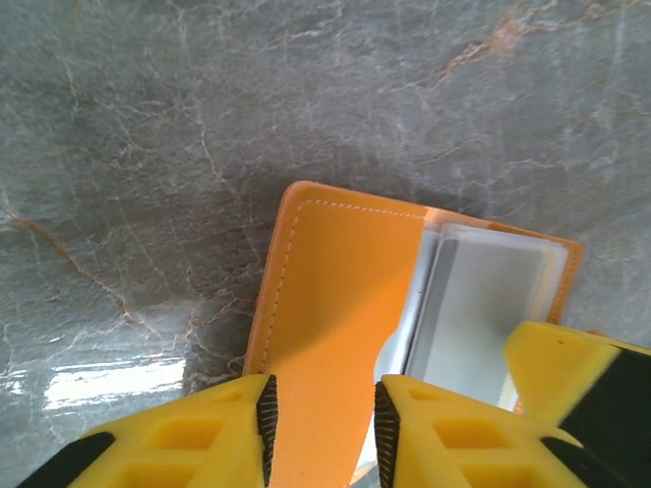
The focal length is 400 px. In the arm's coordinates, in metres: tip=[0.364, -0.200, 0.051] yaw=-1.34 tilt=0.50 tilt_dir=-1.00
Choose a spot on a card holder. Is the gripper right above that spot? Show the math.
Card holder: pixel (326, 286)
Going straight down, the gripper lands at: (291, 350)
Offset right in the picture ≈ 0.011 m
Offset up in the picture ≈ 0.017 m
Picture right, in the arm's axes = (cos(yaw), sin(yaw)) = (cos(-1.34), sin(-1.34)) = (0.229, -0.973)
Picture up, in the arm's axes = (-sin(yaw), cos(yaw)) = (0.973, 0.229)
Move = offset right × picture right + offset up × picture up = 0.011 × (0.229, -0.973) + 0.017 × (0.973, 0.229) = (0.019, -0.007) m
Goal = tip + move = (0.364, -0.200) + (0.019, -0.007) = (0.383, -0.207) m
Length of the move = √(0.019² + (-0.007)²) = 0.02025 m
Lined up (within 0.02 m)? 0.02025 ≥ 0.02, so no
